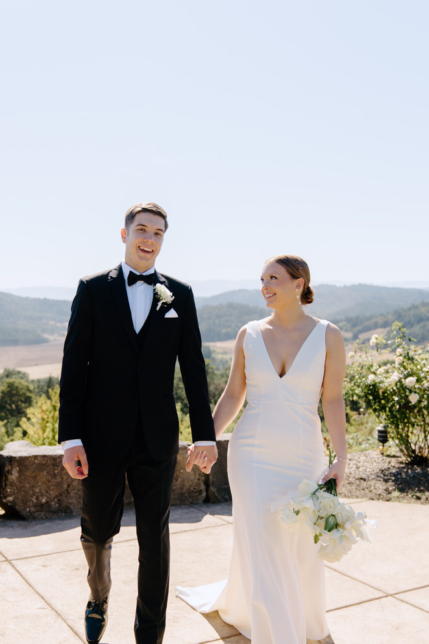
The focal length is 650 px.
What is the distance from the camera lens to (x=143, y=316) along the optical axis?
2951 millimetres

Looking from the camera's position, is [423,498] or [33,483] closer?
[33,483]

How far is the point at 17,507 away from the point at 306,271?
3160mm

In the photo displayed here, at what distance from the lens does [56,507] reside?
16.9 ft

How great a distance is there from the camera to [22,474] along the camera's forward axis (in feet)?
16.6

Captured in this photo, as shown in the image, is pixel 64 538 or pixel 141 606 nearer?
pixel 141 606

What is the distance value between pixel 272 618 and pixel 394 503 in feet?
11.0

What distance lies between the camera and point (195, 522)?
516 cm

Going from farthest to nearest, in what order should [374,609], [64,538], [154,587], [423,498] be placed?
1. [423,498]
2. [64,538]
3. [374,609]
4. [154,587]

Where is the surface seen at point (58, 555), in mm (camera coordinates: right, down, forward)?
(-1048, 1574, 4277)

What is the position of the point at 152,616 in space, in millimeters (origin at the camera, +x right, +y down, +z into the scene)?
(-273, 1291, 2783)

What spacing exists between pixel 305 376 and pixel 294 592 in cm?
102

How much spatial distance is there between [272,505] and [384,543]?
6.93ft

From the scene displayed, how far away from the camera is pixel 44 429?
437 inches

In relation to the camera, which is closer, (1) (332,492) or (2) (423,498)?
(1) (332,492)

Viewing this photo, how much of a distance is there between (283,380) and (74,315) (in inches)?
41.6

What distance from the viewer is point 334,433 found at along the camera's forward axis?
3210mm

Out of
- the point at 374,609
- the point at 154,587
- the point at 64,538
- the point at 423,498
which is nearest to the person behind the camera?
the point at 154,587

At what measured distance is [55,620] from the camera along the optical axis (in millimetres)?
3343

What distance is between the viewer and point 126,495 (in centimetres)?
541

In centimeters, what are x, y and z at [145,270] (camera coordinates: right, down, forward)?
(-32, -24, 300)

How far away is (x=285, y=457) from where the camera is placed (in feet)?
10.3

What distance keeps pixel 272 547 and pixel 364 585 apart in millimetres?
1291
